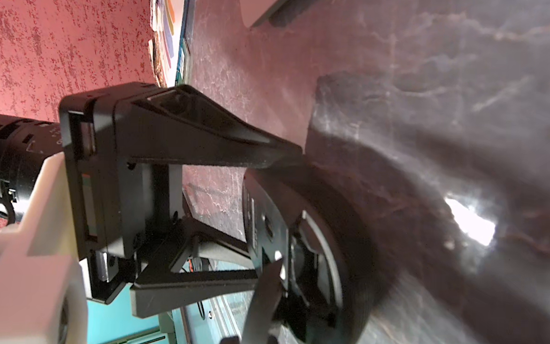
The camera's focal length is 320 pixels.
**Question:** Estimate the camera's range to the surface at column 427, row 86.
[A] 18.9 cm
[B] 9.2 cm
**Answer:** B

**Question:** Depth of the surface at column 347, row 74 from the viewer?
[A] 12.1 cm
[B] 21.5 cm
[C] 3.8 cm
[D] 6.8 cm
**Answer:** A

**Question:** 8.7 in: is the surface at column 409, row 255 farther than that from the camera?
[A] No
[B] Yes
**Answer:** A

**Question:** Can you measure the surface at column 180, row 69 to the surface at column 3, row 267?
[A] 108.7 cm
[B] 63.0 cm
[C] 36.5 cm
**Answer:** C

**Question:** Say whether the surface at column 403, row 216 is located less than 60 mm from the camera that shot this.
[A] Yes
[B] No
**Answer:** B

